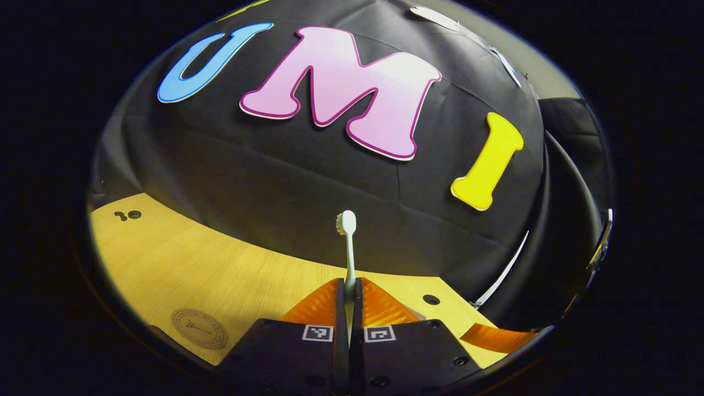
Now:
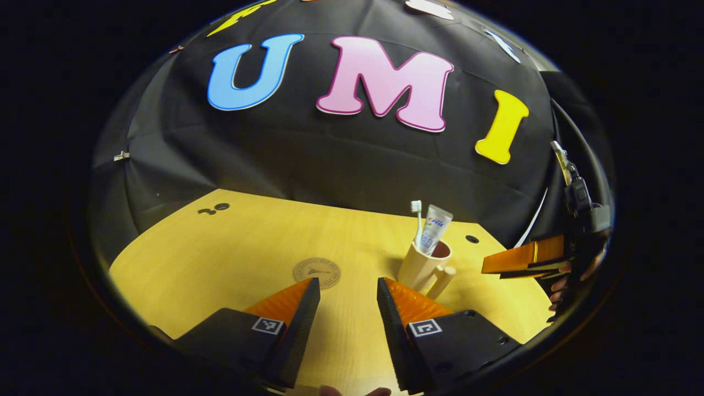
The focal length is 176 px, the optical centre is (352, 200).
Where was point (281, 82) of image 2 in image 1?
[218, 74]
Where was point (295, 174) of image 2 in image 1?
[207, 193]
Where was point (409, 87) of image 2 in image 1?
[374, 90]
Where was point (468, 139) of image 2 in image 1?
[443, 176]
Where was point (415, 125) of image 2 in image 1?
[371, 146]
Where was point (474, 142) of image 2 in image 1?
[451, 181]
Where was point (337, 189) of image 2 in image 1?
[253, 223]
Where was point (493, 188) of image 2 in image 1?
[465, 238]
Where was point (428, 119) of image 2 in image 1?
[392, 139]
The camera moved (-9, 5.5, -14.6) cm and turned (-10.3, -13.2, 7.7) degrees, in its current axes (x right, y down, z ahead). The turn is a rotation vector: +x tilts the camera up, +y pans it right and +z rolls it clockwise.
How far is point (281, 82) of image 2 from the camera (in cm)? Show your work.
Match in image 1: (218, 74)
Lens distortion: too large to triangulate
Depth by eye ≈ 34.7 cm
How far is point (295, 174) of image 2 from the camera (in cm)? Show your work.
Match in image 1: (207, 193)
Lens distortion: too large to triangulate
Depth by eye ≈ 53.3 cm
